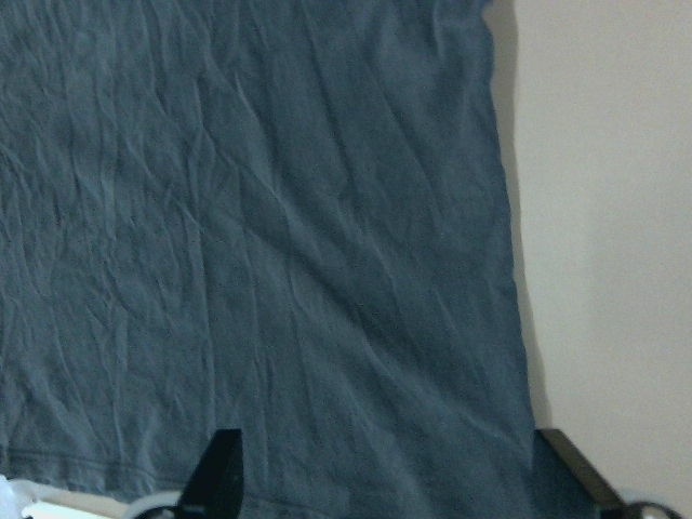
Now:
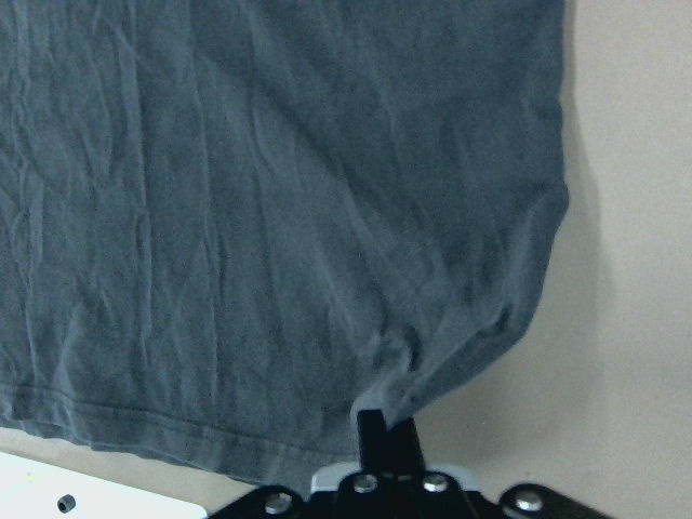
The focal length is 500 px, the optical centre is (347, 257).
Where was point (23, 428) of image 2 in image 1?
[111, 496]
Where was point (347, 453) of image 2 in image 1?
out of view
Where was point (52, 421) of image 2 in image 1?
[136, 491]
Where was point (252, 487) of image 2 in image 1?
out of view
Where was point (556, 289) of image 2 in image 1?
hidden
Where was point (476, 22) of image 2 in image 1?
[449, 221]
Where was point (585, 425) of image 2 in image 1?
out of view
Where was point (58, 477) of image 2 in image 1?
out of view
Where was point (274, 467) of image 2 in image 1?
out of view
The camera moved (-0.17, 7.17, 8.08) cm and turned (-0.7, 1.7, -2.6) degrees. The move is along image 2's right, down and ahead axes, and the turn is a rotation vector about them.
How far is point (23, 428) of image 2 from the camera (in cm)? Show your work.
Match in image 1: (111, 496)
Lens distortion: small
Corrected for the turn = (111, 496) rotated by (0.7, -1.7, 2.6) degrees = (83, 481)
Shift in x = 83 − 23 = 60 px
Pixels from centre = 83 − 347 = -264 px
Depth = (focal length × move right − pixels from centre × move ahead) ÷ shift = (500 × (-0.17) − (-264) × 8.08) ÷ 60 = (-85 − (-2133.12)) ÷ 60 = 2048.12 ÷ 60 = 34.1 cm
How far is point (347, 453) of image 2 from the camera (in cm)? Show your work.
Match in image 1: out of view, so can't triangulate
Estimated depth ≈ 24.7 cm
